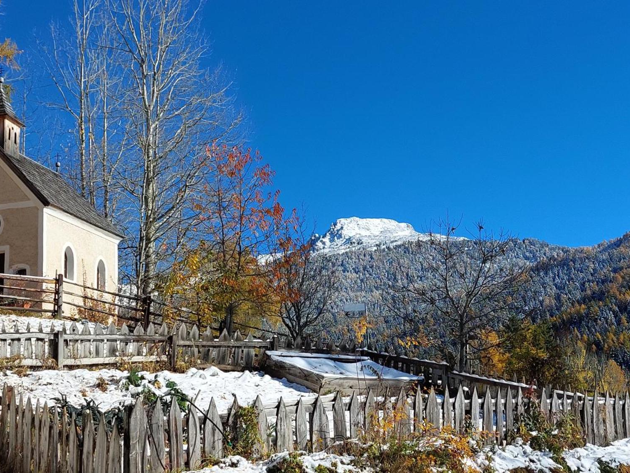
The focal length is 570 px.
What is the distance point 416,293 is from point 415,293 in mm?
428

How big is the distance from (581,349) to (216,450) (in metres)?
53.9

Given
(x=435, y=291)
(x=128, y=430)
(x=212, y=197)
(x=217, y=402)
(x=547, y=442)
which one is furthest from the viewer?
(x=212, y=197)

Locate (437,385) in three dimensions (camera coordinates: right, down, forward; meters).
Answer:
(2.90, 3.50, 13.44)

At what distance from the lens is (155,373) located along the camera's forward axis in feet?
41.3

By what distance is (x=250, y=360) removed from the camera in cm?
1484

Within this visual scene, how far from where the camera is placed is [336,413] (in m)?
7.26

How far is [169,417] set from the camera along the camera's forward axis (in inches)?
242

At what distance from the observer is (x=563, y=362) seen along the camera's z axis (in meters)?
34.2

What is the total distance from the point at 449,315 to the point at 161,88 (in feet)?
61.7

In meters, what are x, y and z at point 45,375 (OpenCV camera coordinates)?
(-5.38, 2.78, 11.49)

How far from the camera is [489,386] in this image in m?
11.2

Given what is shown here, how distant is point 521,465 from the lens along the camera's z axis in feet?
25.4

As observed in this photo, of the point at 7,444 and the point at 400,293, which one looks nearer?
the point at 7,444

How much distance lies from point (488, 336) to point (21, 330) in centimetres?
1606

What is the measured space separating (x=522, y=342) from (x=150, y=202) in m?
22.5

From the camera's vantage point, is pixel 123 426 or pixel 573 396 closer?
pixel 123 426

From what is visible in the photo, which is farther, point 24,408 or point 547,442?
point 547,442

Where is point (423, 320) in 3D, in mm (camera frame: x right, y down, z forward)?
(4455, 3458, 23495)

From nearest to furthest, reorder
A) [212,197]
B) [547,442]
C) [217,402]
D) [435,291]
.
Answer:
[547,442] → [217,402] → [435,291] → [212,197]

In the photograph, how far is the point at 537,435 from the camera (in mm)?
8484

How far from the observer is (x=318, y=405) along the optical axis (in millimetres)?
7129

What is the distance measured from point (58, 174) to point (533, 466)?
27935 millimetres
